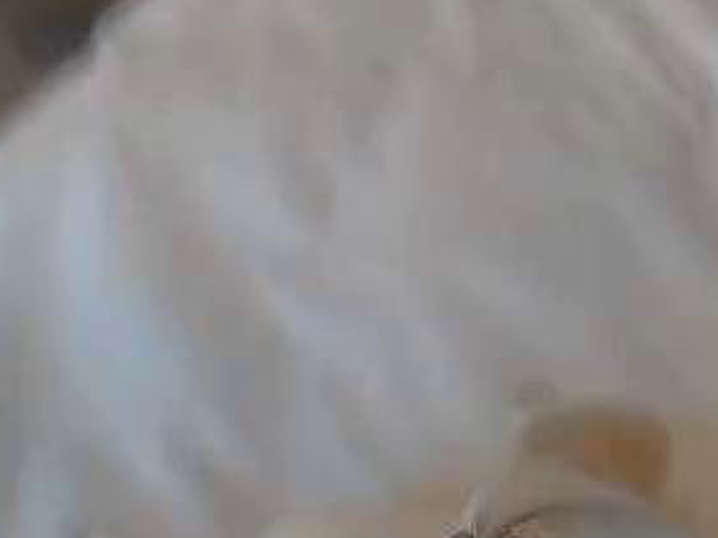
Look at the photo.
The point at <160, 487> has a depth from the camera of 0.35 m.
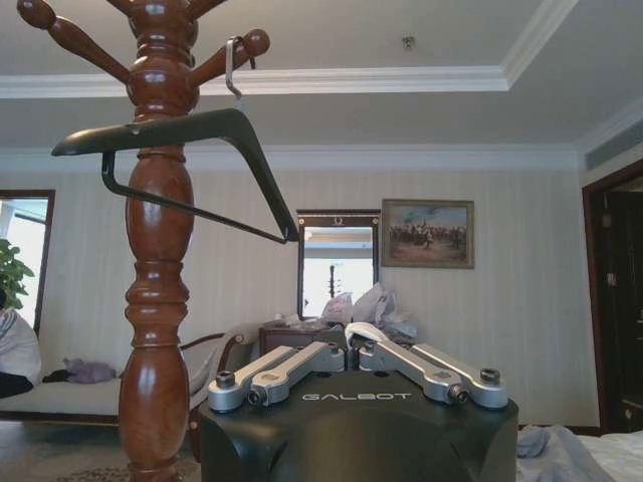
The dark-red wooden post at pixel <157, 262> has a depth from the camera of 0.48 m.
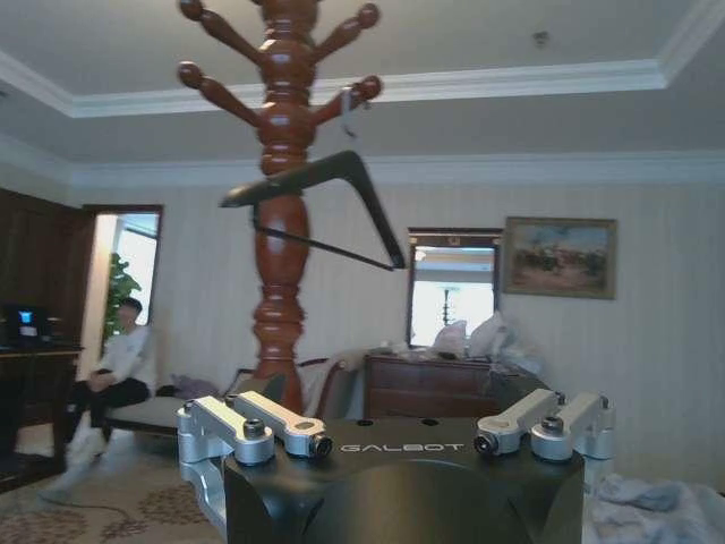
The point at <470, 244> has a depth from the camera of 3.53 m.
